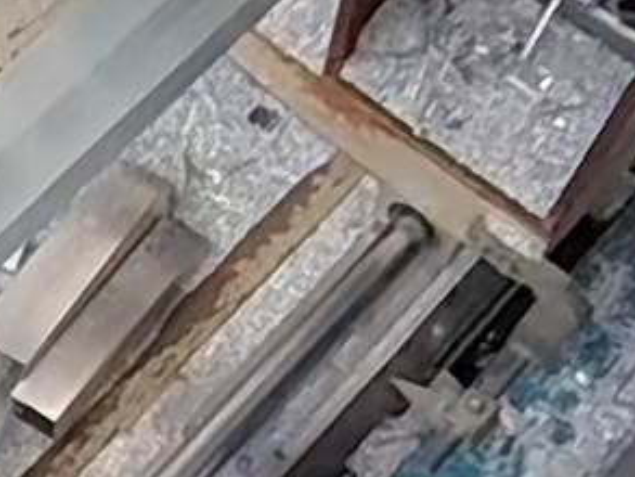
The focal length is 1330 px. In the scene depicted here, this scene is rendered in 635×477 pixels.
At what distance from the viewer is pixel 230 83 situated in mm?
1096

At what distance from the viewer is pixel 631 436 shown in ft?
3.240

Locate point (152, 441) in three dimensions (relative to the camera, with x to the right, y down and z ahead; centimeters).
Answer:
(-11.0, 13.5, 87.5)

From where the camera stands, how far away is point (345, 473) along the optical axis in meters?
0.965

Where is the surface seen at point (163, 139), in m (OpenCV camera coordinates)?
(-0.125, -0.079, 1.071)

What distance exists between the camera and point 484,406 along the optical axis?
0.890m

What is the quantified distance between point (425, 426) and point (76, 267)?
276 millimetres

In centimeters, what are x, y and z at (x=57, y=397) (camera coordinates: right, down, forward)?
(-18.1, 11.1, 91.1)

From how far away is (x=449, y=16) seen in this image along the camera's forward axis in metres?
0.852

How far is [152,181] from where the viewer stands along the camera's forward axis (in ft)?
3.436

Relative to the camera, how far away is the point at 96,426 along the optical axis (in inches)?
35.87

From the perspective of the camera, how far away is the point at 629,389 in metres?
1.009

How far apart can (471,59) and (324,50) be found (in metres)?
0.092

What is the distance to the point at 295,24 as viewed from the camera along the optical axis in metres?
0.866
